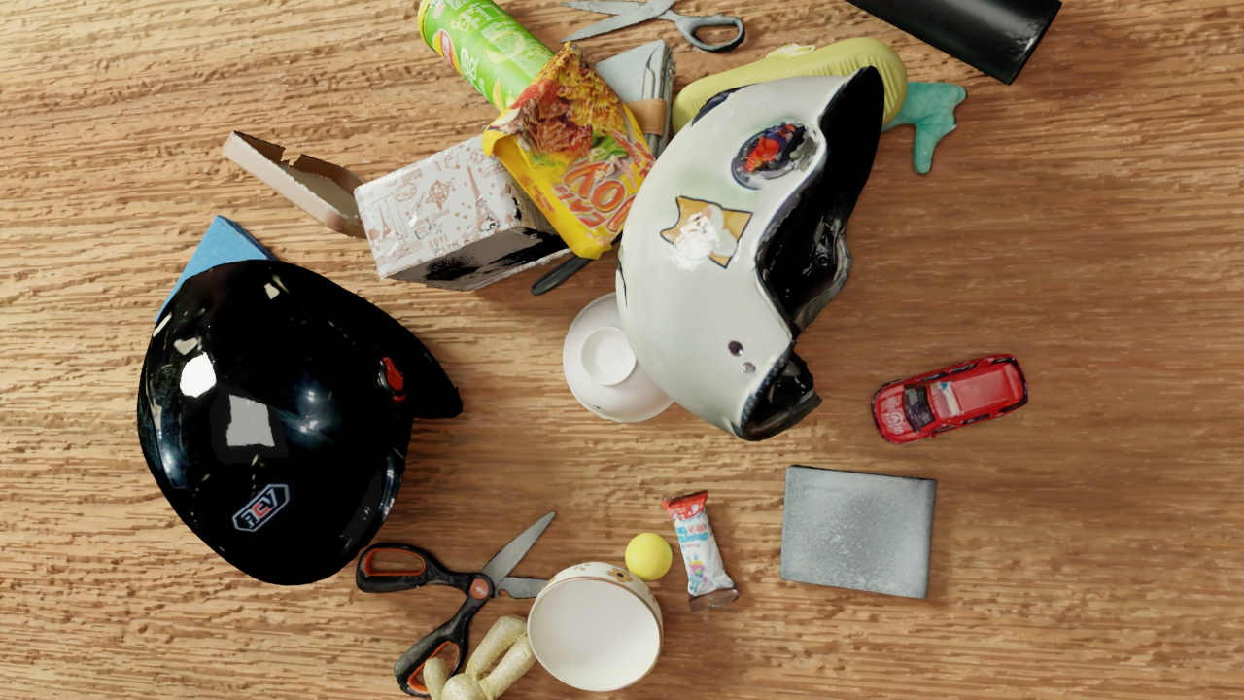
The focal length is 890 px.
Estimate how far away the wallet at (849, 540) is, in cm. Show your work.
Endpoints: (783, 523), (931, 539)
Real span ≈ 12.3 cm
Span in pixels = √((931 - 783)² + (539 - 523)²) = 149 px
Depth = focal length × real span / span in pixels = 890 × 12.3 / 149 = 73.5 cm
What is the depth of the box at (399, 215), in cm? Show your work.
Endpoints: (223, 149), (568, 250)
Real span ≈ 30.6 cm
Span in pixels = √((568 - 223)² + (250 - 149)²) = 359 px
Depth = focal length × real span / span in pixels = 890 × 30.6 / 359 = 75.9 cm
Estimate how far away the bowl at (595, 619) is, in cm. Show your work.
Endpoints: (526, 631), (663, 631)
Real span ≈ 11.7 cm
Span in pixels = 663 - 526 = 137 px
Depth = focal length × real span / span in pixels = 890 × 11.7 / 137 = 76.0 cm
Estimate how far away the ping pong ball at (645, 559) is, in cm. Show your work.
Endpoints: (648, 532), (648, 581)
Real span ≈ 4.3 cm
Span in pixels = 581 - 532 = 49 px
Depth = focal length × real span / span in pixels = 890 × 4.3 / 49 = 78.1 cm
